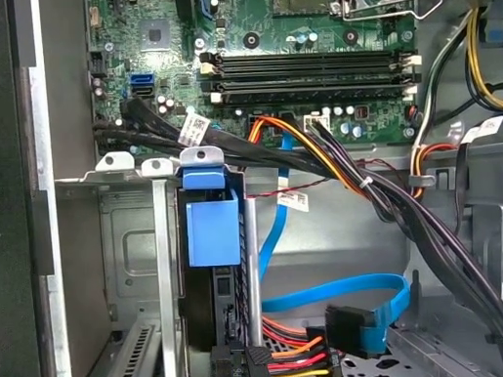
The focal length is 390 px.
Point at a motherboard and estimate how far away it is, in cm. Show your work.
Pixel: (231, 50)
Edges: (90, 60), (417, 60)
Size in pixels = 417 − 90 = 327 px
True size ≈ 23.4 cm
Distance = focal length × true size ÷ size in pixels = 390 × 23.4 ÷ 327 = 27.9 cm
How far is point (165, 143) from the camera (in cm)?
23.4
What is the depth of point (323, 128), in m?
0.258
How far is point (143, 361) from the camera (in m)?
0.239
